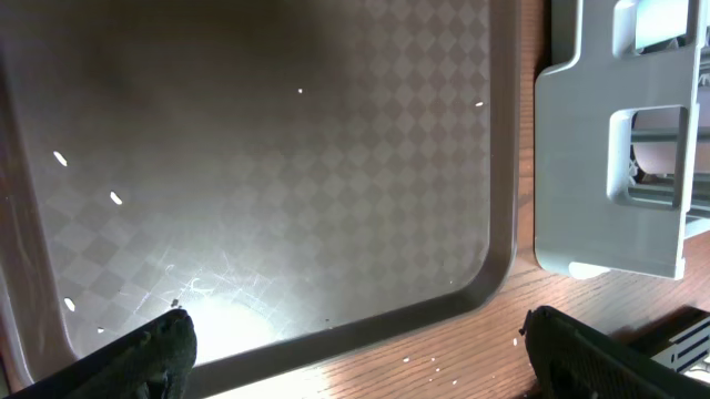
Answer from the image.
Guess how far pixel 29,163 is from the lens. 15.8 centimeters
Please report the distance between the lens and pixel 377,198. 23.6 centimeters
Could you estimate how far pixel 379,262 is from the camera? 24.4 centimeters
